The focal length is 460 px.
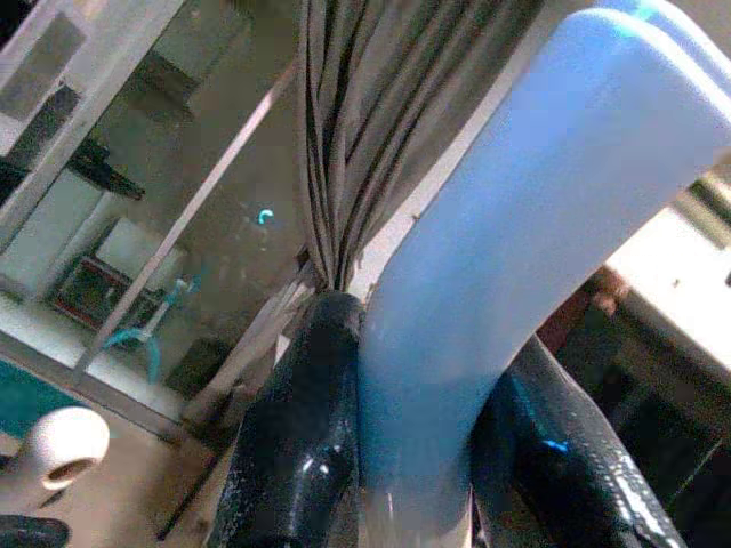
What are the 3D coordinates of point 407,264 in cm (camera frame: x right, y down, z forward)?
(0.6, -0.1, 6.3)

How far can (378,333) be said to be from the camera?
66 millimetres

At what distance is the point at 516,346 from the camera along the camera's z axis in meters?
0.062

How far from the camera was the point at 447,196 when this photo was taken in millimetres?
61

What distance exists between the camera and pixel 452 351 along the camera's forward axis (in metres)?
0.061

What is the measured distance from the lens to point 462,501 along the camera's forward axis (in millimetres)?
78

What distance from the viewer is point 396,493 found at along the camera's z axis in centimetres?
7.5

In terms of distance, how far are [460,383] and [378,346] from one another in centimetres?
1.2

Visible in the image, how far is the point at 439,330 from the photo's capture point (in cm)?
6.1

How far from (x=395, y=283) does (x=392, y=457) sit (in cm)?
2.8

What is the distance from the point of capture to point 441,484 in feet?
0.242

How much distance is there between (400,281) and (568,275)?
0.071 feet

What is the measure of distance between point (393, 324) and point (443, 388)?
0.011m

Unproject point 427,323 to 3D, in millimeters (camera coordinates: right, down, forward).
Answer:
(8, 7, 61)

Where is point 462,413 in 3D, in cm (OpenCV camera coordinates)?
(1.4, 2.1, 6.6)

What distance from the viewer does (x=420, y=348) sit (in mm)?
62
